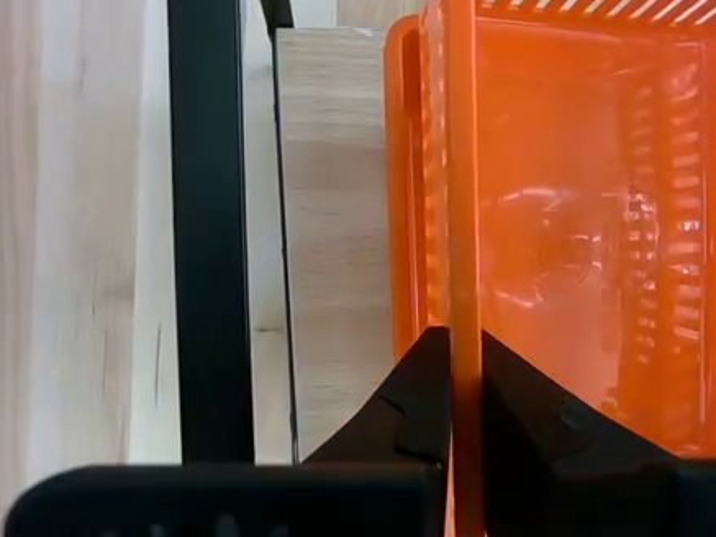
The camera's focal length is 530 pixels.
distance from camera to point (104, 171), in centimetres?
25.8 cm
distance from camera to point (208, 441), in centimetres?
8.5 cm
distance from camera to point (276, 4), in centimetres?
20.5 cm
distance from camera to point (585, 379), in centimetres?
19.5 cm
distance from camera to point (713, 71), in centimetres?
19.4 cm
